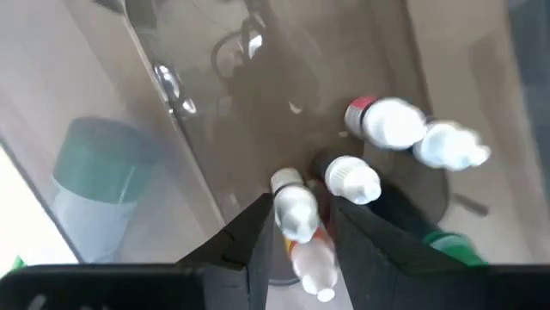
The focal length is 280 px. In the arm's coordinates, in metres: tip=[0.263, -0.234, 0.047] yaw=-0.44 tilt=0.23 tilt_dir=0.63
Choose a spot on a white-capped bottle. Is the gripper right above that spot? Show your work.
White-capped bottle: pixel (296, 214)
Going straight down, the gripper lands at: (303, 206)
Offset right in the picture ≈ -0.004 m
Offset up in the picture ≈ -0.001 m
Picture right, in the arm's axes = (cos(yaw), sin(yaw)) = (cos(-0.44), sin(-0.44)) = (0.905, -0.426)
Picture up, in the arm's axes = (-sin(yaw), cos(yaw)) = (0.426, 0.905)
Move = offset right × picture right + offset up × picture up = -0.004 × (0.905, -0.426) + (-0.001) × (0.426, 0.905) = (-0.004, 0.001) m
Target = tip + move = (0.263, -0.234) + (-0.004, 0.001) = (0.259, -0.233) m
Distance to move = √((-0.004)² + 0.001²) = 0.004 m
Lined up (within 0.02 m)? 0.004 < 0.02, so yes
